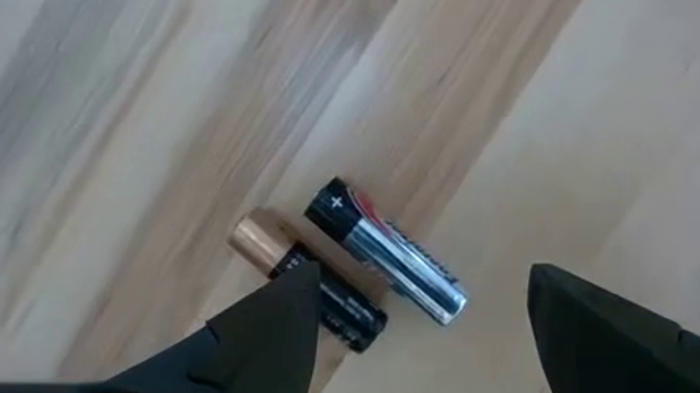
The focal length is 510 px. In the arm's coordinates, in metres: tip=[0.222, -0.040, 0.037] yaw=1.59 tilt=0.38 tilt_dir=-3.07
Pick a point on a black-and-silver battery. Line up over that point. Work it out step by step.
Black-and-silver battery: at (344, 215)
Spot straight below the gripper: (418, 277)
Gap right in the picture: about -0.021 m
Gap up in the picture: about 0.017 m
Picture right, in the arm's axes = (cos(yaw), sin(yaw)) = (cos(1.59), sin(1.59)) = (-0.019, 1.000)
Picture up, in the arm's axes = (-sin(yaw), cos(yaw)) = (-1.000, -0.019)
Move = gap right * picture right + gap up * picture up = -0.021 * (-0.019, 1.000) + 0.017 * (-1.000, -0.019) = (-0.017, -0.021) m
Target = tip + move = (0.222, -0.040) + (-0.017, -0.021) = (0.205, -0.061) m
Length of the move = sqrt((-0.017)^2 + (-0.021)^2) = 0.027 m
Already lined up (within 0.02 m)? 0.027 >= 0.02, so no
